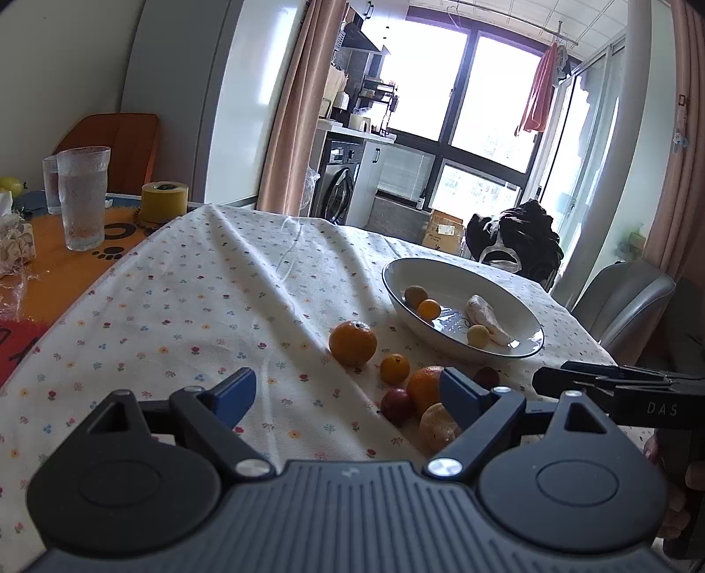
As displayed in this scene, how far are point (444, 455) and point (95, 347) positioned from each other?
10.16 inches

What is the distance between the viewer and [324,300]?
35.7 cm

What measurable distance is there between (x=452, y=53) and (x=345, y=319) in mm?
3022

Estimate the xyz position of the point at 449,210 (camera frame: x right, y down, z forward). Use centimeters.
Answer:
(92.7, -76.4, 283.7)

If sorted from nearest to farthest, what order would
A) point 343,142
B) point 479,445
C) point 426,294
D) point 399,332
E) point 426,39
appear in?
point 479,445 → point 399,332 → point 426,294 → point 343,142 → point 426,39

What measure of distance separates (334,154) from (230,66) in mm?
997

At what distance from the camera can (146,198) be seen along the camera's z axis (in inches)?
16.49

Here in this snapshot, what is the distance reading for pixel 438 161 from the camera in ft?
8.74

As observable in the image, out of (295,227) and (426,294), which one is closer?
(426,294)

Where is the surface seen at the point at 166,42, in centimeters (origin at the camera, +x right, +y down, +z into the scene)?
(-62.2, -85.6, 73.5)

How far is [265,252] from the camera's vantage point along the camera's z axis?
426mm

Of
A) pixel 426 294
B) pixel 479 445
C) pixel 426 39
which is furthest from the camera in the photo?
pixel 426 39

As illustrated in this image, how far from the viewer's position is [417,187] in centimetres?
285.0

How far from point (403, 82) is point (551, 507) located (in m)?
3.19

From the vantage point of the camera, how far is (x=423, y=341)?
0.32m

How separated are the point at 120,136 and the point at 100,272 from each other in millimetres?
868

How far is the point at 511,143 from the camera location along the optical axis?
235.4cm

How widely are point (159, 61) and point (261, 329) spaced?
3.682 ft

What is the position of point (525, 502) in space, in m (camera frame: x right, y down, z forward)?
(0.032, 0.038, 0.044)

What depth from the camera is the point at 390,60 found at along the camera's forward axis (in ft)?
8.02

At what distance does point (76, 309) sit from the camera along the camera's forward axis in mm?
217

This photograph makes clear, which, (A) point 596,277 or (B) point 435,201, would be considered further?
(B) point 435,201

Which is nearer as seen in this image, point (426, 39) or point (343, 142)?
point (343, 142)
